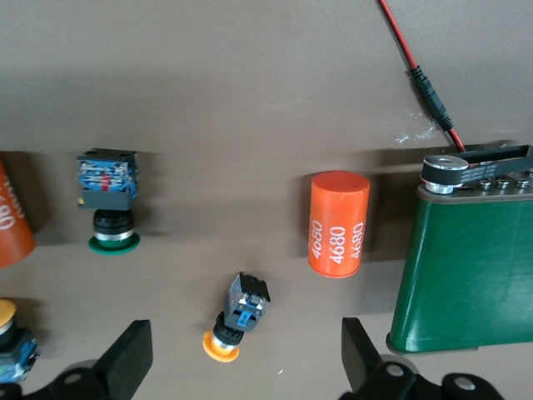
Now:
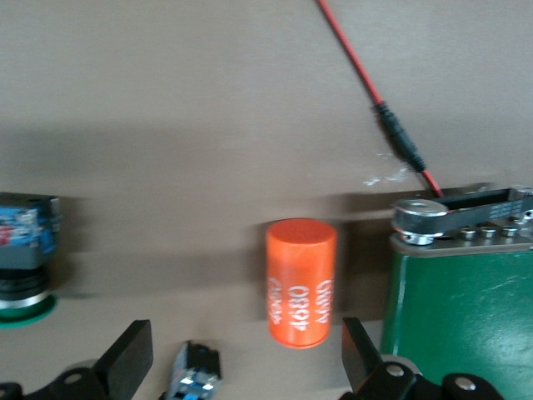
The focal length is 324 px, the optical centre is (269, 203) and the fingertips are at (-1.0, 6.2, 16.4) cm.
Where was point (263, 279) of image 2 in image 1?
[306, 221]
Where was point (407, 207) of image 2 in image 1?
[433, 161]
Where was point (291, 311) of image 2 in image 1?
[330, 247]
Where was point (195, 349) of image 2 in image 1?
[246, 278]
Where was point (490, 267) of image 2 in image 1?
[502, 213]
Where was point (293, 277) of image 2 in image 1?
[333, 220]
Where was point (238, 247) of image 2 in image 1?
[285, 194]
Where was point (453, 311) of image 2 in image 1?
[467, 251]
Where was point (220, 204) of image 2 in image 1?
[271, 158]
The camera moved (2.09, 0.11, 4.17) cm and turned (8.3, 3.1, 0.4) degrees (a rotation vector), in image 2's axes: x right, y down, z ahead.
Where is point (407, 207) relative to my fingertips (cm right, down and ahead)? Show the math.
Match in image 1: (433, 161)
Lens distortion: small
Corrected for the turn = (433, 161) rotated by (-8.3, -3.1, -0.4) degrees = (410, 208)
Disparity in x = 410 - 407 = 3 px, too small to triangulate
Estimated depth: about 18.6 cm
Right of the camera = (x - centre x) * depth / focal length = (407 - 269) * 18.6 / 324 = 7.9 cm
Down from the camera = (y - centre y) * depth / focal length = (207 - 203) * 18.6 / 324 = 0.2 cm
From the fingertips = (right, down, depth) - fingertips = (7.9, 0.2, 18.6) - (-1.0, 6.2, 16.4) = (8.9, -6.0, 2.2) cm
Between the fingers? no
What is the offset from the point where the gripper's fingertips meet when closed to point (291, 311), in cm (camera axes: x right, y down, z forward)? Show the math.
Match in image 1: (330, 247)
Lens distortion: small
Corrected for the turn = (330, 247) rotated by (-8.3, -3.1, -0.4) degrees = (314, 295)
Disparity in x = 314 - 291 = 23 px
Pixels from centre = 314 - 269 = 45 px
Depth = (focal length * move right - pixels from centre * move ahead) / disparity = (324 * 2.09 - 45 * 4.17) / 23 = (677.16 - 187.65) / 23 = 489.51 / 23 = 21.3 cm
Right of the camera = (x - centre x) * depth / focal length = (291 - 269) * 21.3 / 324 = 1.4 cm
Down from the camera = (y - centre y) * depth / focal length = (311 - 203) * 21.3 / 324 = 7.1 cm
From the fingertips = (right, down, depth) - fingertips = (1.4, 7.1, 21.3) - (-1.0, 6.2, 16.4) = (2.4, 0.9, 4.9) cm
Between the fingers? no
